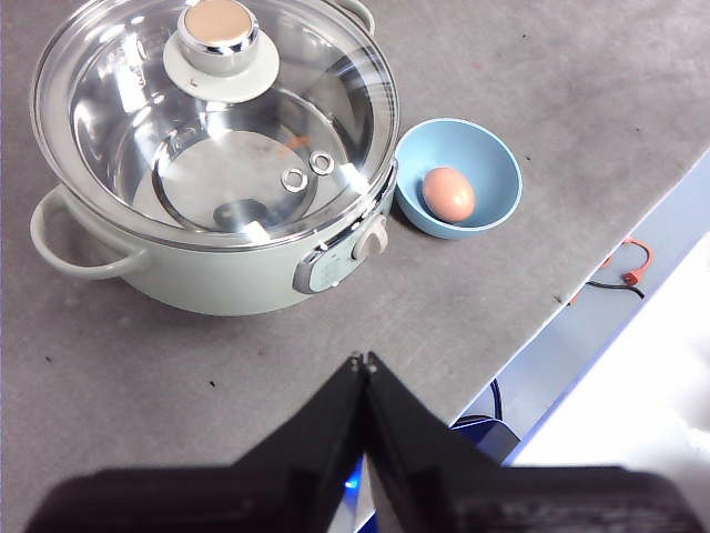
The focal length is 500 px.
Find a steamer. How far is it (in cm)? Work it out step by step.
Position in the image: (222, 278)
Edges: (44, 158), (395, 158)
Size in the image = 395 - 44 = 351 px
True size ≈ 22.4 cm
Distance from the camera = focal length * true size / size in the image = 500 * 22.4 / 351 = 31.9 cm
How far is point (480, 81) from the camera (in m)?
0.578
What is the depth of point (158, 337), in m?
0.411
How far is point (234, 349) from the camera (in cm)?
41.5
